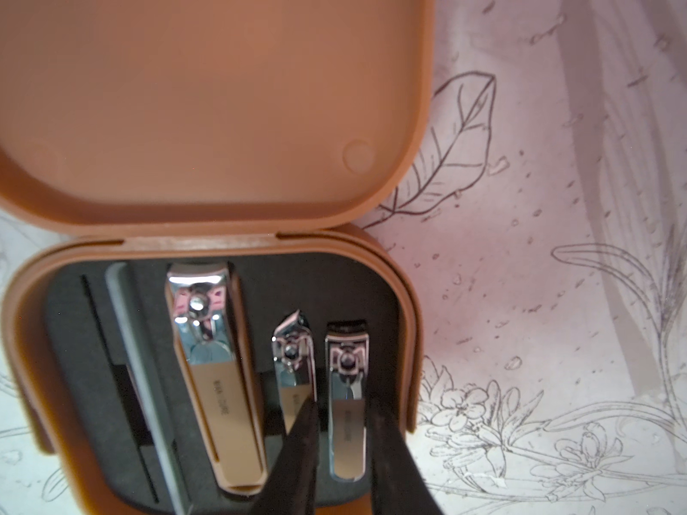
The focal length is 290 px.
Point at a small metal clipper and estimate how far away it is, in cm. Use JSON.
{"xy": [202, 288], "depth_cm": 7.5}
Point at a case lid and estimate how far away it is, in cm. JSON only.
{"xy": [137, 116], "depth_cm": 7.0}
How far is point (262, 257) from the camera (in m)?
0.08
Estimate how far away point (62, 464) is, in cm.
8.6
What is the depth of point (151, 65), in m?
0.07
